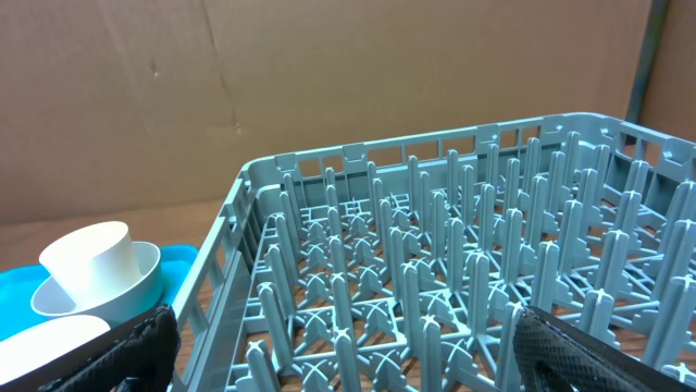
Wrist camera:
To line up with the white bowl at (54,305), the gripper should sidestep left.
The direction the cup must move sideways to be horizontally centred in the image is right.
